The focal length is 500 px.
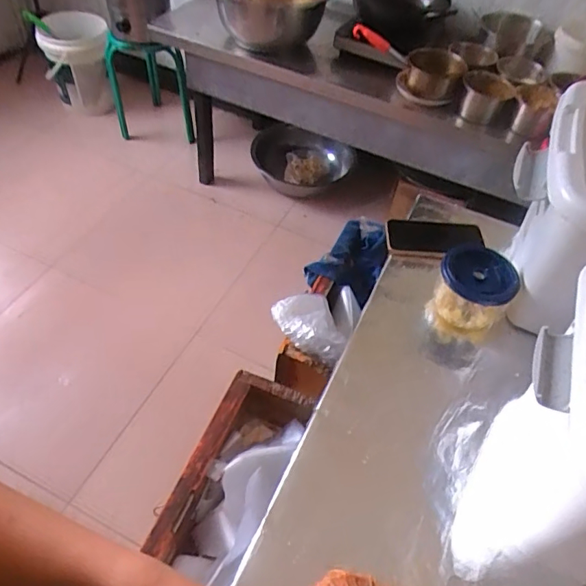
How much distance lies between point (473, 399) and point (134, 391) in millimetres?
1294

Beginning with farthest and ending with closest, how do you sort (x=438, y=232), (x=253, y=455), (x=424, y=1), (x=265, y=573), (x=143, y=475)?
1. (x=424, y=1)
2. (x=143, y=475)
3. (x=438, y=232)
4. (x=253, y=455)
5. (x=265, y=573)

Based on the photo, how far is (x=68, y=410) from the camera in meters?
1.641

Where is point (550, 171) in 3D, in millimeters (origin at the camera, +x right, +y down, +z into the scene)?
(321, -151, 619)

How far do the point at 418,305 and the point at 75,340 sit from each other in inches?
58.85

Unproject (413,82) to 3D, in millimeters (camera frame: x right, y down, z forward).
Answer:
(409, -715, 1691)

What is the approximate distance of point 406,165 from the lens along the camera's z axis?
1868 mm

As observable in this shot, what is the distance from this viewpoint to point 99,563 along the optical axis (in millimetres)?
326

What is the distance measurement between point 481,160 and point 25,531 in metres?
1.724

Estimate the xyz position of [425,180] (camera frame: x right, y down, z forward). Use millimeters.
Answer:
(498, -426, 1875)

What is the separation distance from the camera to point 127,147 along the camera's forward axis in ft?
8.512

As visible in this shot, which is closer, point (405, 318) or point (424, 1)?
point (405, 318)

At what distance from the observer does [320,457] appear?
592 mm

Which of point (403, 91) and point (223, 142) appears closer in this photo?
point (403, 91)

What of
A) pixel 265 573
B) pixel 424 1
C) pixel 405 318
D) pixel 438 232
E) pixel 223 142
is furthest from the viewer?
pixel 223 142

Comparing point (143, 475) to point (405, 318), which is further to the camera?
point (143, 475)

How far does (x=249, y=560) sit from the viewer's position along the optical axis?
1.696 ft

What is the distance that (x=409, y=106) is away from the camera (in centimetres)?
167.1

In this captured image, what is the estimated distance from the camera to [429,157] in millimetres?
1791

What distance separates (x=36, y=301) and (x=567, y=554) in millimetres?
1943

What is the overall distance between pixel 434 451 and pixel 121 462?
1225 millimetres

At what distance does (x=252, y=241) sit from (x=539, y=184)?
1.534 metres

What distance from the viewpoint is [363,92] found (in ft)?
5.562
